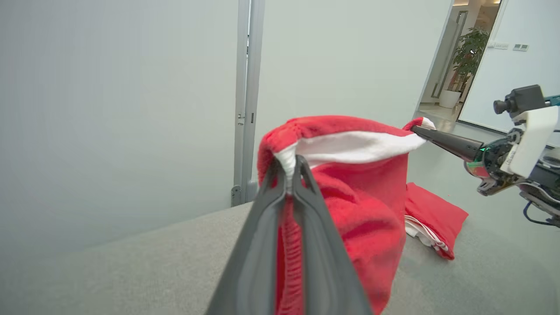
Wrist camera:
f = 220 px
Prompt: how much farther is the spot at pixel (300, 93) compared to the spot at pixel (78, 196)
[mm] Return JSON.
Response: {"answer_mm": 243}

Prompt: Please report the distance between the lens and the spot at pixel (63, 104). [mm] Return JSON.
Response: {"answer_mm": 438}

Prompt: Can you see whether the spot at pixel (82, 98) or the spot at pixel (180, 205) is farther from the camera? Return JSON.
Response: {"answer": "spot at pixel (180, 205)"}

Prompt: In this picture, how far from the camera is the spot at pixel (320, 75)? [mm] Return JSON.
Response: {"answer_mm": 779}

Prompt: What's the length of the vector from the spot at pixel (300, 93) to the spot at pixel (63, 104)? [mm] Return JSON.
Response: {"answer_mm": 643}

